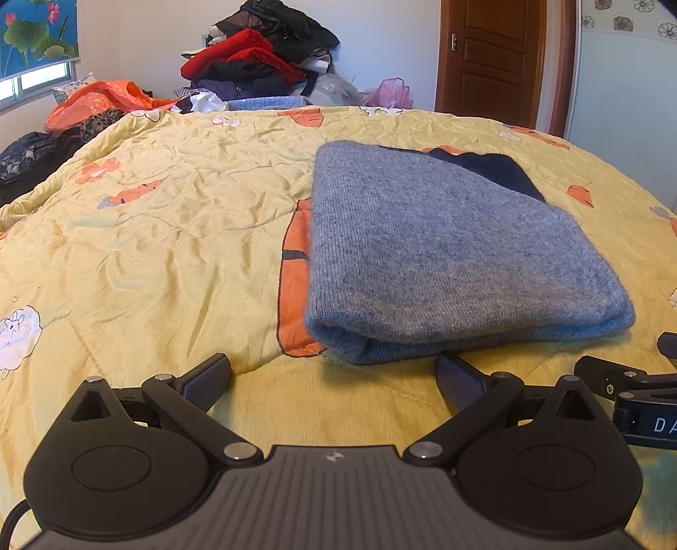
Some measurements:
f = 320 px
- pixel (x=186, y=100) z-depth: 74.5 centimetres
- the grey-blue knitted garment at (x=444, y=254) z-depth: 17.7 centimetres
- the yellow quilt at (x=169, y=237) z-depth: 23.8 centimetres
- the brown door at (x=491, y=59) z-depth: 176.5 centimetres
- pixel (x=202, y=311) z-depth: 17.8 centimetres
- pixel (x=308, y=59) z-depth: 158.3 centimetres
- closer one (pixel (x=429, y=185), pixel (x=123, y=158)): Pixel (x=429, y=185)
- farther item, pixel (x=303, y=406) vs pixel (x=115, y=302): Pixel (x=115, y=302)
